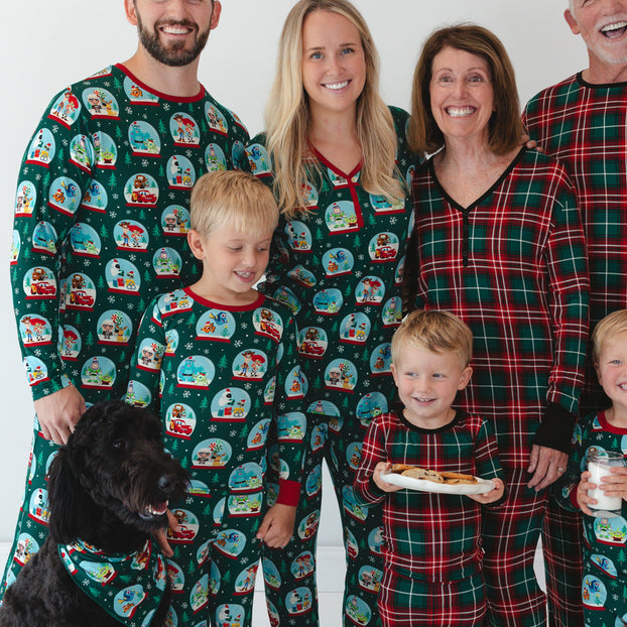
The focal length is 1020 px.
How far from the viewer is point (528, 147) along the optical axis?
2581 mm

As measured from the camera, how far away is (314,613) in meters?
2.74

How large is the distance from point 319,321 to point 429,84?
67 centimetres

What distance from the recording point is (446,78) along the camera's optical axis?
8.32 ft

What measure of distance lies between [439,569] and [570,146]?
1165mm

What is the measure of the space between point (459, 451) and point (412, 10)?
1.83 m

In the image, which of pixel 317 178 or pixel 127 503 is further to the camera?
pixel 317 178

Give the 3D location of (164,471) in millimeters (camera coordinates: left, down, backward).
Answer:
(306, 326, -2115)

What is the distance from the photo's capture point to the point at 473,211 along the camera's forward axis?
2539 mm

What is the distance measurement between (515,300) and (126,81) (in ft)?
3.65

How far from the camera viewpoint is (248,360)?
2.38 metres

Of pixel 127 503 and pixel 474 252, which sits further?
pixel 474 252

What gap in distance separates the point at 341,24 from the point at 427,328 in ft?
2.63

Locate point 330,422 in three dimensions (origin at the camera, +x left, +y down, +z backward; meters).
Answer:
(-0.04, 0.28, -2.62)

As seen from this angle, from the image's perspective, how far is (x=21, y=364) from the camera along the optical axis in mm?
3786

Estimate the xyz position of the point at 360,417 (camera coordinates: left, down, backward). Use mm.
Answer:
(-120, 266, -2593)

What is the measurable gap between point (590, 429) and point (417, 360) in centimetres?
50

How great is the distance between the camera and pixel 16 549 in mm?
2621

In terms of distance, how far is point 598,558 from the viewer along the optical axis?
7.96 feet

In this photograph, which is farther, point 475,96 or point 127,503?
point 475,96

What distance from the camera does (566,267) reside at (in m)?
2.50
